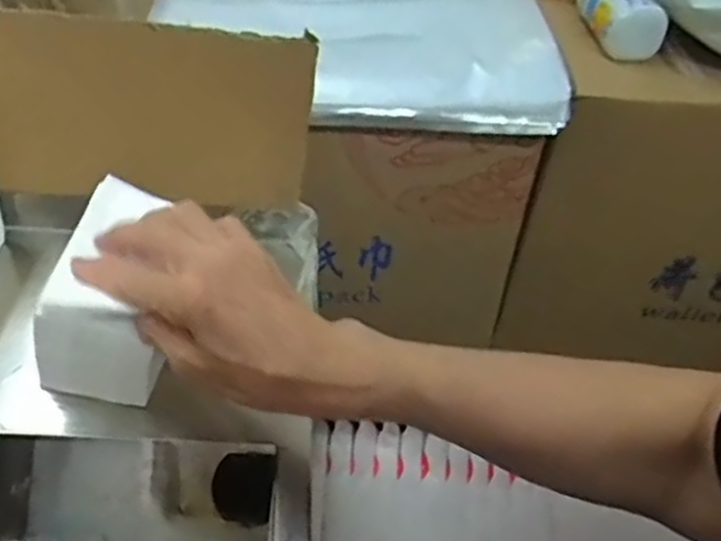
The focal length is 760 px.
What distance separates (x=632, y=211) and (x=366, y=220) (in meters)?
0.246

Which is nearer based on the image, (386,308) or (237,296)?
(237,296)

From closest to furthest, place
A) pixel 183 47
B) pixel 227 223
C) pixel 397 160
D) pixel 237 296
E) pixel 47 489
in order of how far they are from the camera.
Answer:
pixel 237 296, pixel 227 223, pixel 183 47, pixel 47 489, pixel 397 160

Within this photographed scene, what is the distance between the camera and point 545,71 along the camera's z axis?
1.980 ft

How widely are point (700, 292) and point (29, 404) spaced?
0.636m

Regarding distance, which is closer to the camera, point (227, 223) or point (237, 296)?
point (237, 296)

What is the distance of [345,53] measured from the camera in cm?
63.6

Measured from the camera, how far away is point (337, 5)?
691mm

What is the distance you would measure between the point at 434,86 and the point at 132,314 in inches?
12.77

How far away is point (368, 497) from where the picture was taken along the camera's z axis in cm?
48.6

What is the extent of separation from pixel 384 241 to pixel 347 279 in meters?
0.055

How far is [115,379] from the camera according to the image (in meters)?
0.428

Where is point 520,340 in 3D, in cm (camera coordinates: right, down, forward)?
(16.6, 7.4, 81.2)

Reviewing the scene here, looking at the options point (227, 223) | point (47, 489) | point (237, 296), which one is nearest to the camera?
point (237, 296)

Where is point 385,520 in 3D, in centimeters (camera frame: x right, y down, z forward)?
(1.5, 16.0, 48.6)

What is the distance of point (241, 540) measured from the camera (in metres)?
0.545

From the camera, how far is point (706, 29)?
0.623 meters

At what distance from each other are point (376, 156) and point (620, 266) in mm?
288

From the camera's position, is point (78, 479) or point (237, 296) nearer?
point (237, 296)

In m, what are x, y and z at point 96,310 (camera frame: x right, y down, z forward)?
(-0.136, 0.021, 0.381)

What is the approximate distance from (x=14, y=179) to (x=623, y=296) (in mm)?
582

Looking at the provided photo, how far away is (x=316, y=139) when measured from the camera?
62.6cm

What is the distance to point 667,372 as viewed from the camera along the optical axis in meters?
0.405
